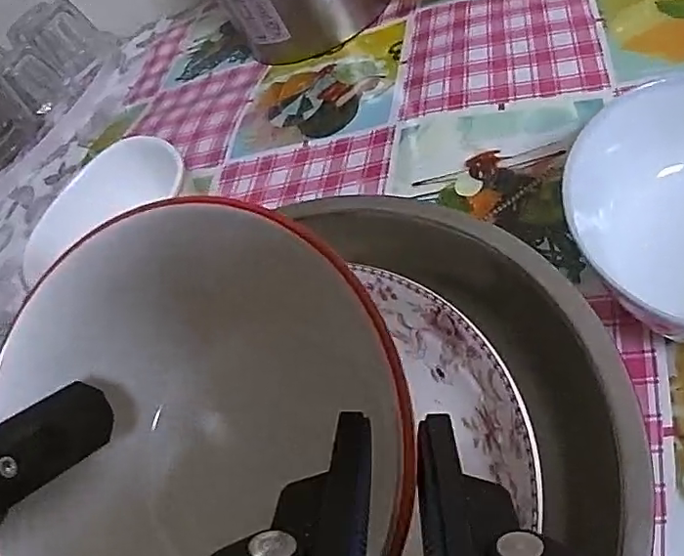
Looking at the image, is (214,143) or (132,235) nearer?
(132,235)

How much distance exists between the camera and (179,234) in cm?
13.9

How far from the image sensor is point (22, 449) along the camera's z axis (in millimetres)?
124

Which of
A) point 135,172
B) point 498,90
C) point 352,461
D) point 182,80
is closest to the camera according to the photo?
point 352,461

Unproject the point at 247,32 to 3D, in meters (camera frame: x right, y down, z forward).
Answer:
(-0.074, -0.185, 0.426)

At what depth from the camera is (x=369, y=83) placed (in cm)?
37.6

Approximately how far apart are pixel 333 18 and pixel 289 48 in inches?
1.61

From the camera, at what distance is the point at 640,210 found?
21.0cm

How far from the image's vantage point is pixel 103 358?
0.510 ft

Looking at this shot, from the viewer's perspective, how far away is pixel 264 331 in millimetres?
148

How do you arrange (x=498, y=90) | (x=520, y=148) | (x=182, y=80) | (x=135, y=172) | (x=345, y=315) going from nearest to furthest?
(x=345, y=315)
(x=520, y=148)
(x=498, y=90)
(x=135, y=172)
(x=182, y=80)

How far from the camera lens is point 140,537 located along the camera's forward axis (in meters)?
0.150

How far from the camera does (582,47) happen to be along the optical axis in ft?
1.011

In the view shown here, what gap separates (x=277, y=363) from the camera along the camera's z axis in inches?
5.91

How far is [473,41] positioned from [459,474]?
31.7 centimetres

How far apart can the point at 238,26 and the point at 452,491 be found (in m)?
0.416

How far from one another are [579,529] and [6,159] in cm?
66.5

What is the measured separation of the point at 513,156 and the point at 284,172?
0.458 ft

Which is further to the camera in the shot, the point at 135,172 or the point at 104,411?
the point at 135,172

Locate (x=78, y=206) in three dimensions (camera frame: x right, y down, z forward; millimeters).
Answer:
(-165, -44, 348)

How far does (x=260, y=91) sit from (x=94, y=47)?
0.308 m

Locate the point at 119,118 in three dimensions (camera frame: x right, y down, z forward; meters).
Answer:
(-0.206, -0.145, 0.514)

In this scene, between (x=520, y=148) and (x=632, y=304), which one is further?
(x=520, y=148)
